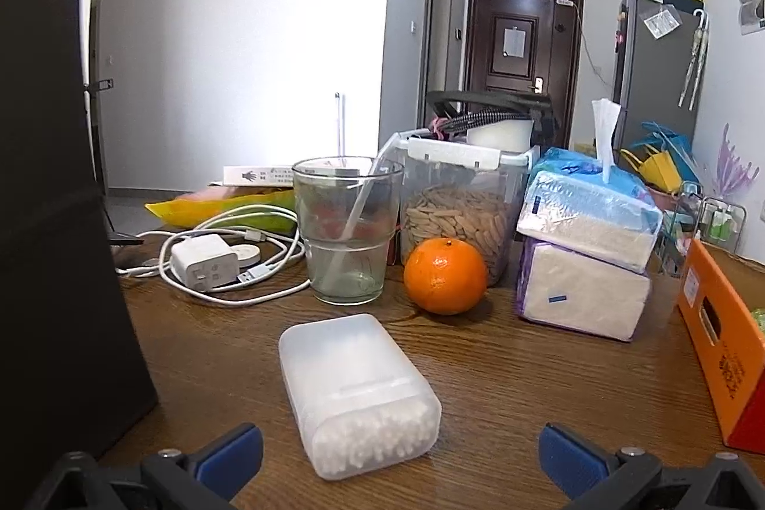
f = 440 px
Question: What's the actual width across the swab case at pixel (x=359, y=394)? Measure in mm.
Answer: 64 millimetres

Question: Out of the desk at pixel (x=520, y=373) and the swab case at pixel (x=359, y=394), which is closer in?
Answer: The swab case

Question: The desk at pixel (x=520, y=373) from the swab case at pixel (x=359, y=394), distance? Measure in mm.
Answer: 127 millimetres

